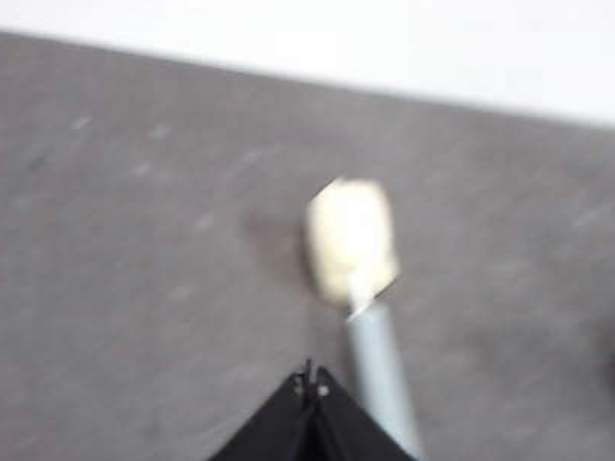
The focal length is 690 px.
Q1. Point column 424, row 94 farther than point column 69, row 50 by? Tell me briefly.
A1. 145 millimeters behind.

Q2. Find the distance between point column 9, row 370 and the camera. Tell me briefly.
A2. Roughly 338 millimeters from the viewpoint.

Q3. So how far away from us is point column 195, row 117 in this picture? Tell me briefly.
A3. Approximately 663 millimeters.

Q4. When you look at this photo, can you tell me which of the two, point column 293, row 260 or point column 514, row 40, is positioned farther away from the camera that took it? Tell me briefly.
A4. Point column 514, row 40 is more distant.

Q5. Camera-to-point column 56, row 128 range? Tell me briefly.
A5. Roughly 575 millimeters.

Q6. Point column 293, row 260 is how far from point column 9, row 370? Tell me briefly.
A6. My estimate is 213 millimeters.

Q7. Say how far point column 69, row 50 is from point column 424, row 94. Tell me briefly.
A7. Looks like 423 millimeters.

